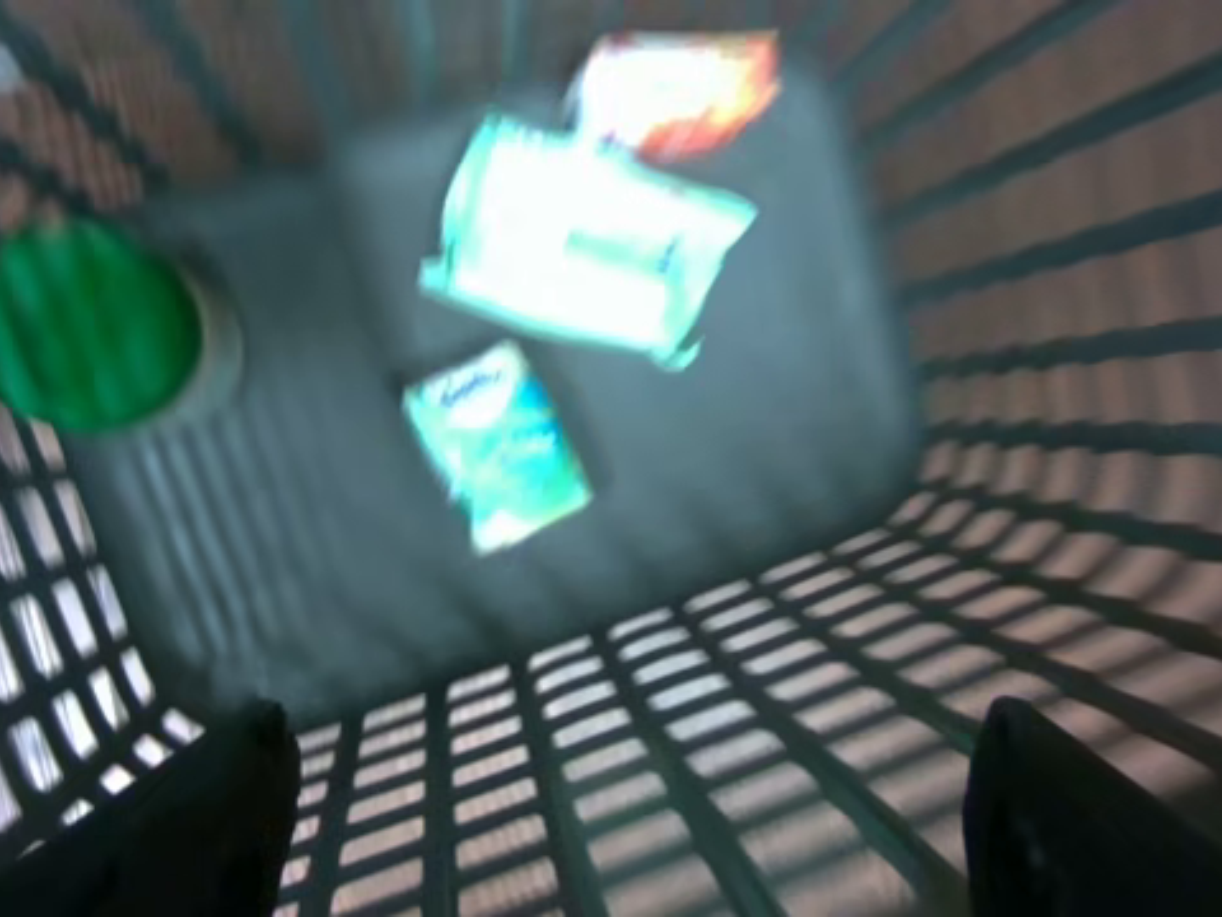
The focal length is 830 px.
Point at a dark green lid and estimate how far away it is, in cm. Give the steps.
Position in the image: (82, 309)
Opposite edges: (36, 417), (132, 241)
Size in the image = √((132 - 36)² + (417 - 241)²) = 200 px
Physical size ≈ 6.5 cm
Depth = focal length × physical size / size in the image = 830 × 6.5 / 200 = 27.0 cm
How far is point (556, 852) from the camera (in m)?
0.224
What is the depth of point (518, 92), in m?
0.351
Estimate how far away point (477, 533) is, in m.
0.347
